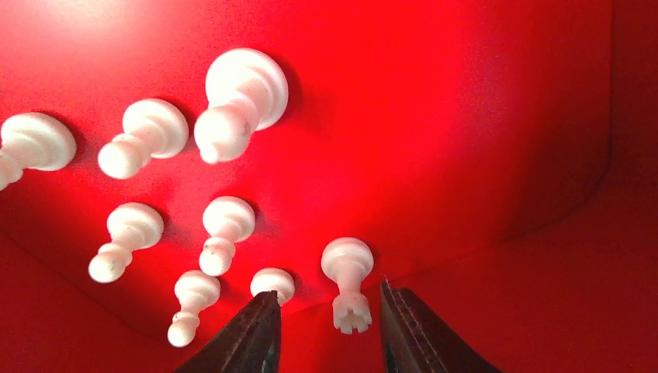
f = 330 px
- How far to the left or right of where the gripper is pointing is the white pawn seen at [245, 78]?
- Maybe 2.1 centimetres left.
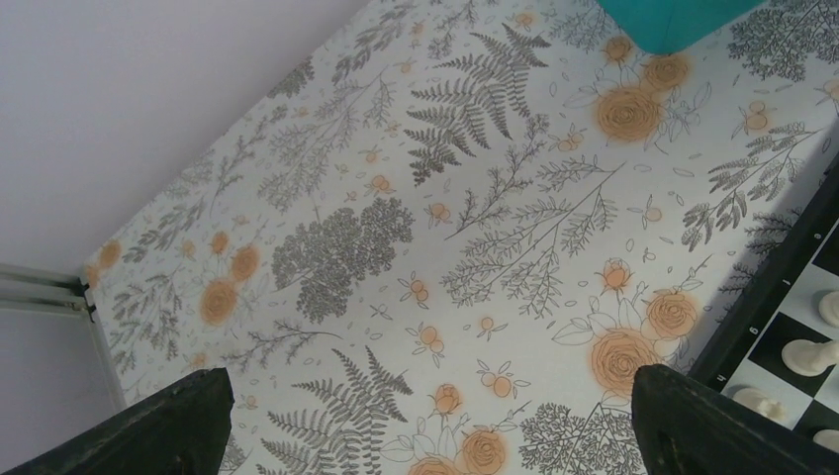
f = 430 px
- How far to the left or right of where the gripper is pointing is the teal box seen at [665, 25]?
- Maybe 15.8 centimetres right.
